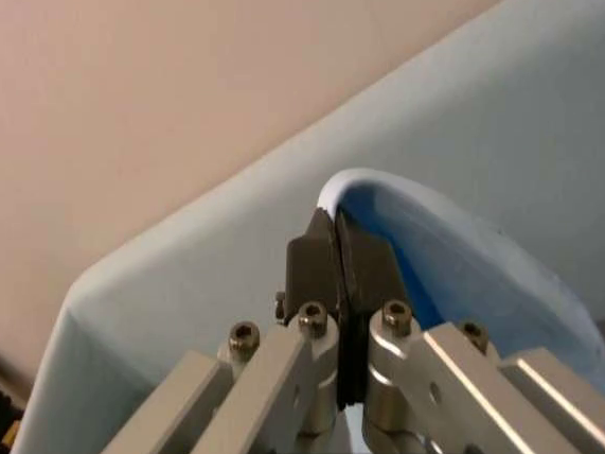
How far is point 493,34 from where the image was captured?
435mm

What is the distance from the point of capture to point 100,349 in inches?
45.33

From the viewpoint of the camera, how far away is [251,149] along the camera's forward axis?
2.434 feet

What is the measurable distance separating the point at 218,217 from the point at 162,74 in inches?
9.99

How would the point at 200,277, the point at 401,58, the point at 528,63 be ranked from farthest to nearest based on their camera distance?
1. the point at 200,277
2. the point at 401,58
3. the point at 528,63

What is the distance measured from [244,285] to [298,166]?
272mm

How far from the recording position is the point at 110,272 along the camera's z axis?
3.250 feet

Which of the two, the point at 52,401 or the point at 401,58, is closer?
the point at 401,58

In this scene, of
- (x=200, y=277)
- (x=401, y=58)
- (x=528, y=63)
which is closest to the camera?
(x=528, y=63)

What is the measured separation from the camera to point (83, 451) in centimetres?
107.8

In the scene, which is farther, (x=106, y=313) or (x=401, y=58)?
(x=106, y=313)

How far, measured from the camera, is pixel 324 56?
598 mm

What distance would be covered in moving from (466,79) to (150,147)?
698mm

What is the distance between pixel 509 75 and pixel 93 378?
4.273 ft

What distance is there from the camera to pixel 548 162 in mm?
429

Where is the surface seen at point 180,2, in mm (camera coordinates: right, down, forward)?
(-223, -308, 628)

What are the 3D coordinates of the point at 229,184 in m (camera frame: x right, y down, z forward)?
(-0.158, -0.070, 0.747)

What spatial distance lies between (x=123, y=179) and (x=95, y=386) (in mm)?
585

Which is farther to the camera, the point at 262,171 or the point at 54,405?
the point at 54,405

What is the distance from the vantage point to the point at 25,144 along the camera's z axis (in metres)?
0.975

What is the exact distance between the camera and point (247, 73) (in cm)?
65.8

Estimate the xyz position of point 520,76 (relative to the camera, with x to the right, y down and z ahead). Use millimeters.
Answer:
(254, -131, 401)

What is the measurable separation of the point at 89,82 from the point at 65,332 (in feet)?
2.146
